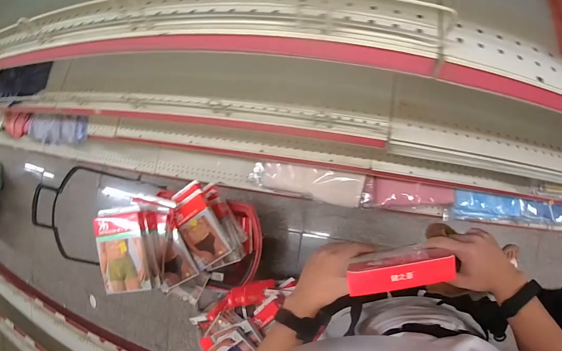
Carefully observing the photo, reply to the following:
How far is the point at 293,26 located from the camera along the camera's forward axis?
301 mm

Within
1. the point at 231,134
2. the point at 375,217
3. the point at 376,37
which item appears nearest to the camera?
the point at 376,37

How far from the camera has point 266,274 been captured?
1.415 m

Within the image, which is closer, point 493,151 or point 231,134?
point 493,151

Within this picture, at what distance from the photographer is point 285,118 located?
62.6cm

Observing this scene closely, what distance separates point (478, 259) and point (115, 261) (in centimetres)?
77.6

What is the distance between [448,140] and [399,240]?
950 mm

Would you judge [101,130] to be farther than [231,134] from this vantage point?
Yes

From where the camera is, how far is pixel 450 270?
0.330m

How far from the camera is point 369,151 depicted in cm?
91.2

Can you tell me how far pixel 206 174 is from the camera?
1.369 metres

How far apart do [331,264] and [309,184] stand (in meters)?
0.704

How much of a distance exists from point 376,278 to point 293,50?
27.4 cm

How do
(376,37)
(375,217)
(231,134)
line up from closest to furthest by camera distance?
1. (376,37)
2. (231,134)
3. (375,217)

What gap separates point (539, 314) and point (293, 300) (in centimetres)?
36.6

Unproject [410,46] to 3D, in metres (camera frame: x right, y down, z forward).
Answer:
(0.124, -0.130, 0.280)

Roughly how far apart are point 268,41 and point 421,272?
12.33 inches

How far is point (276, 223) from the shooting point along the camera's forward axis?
1502 millimetres

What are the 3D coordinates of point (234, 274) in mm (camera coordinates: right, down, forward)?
(-175, 348, 1101)

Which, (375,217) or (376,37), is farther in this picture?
(375,217)

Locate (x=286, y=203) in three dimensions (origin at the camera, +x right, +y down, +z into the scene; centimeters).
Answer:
(2.4, 13.1, 149.0)

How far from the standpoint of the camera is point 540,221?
1.091m

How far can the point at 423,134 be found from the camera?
587 millimetres
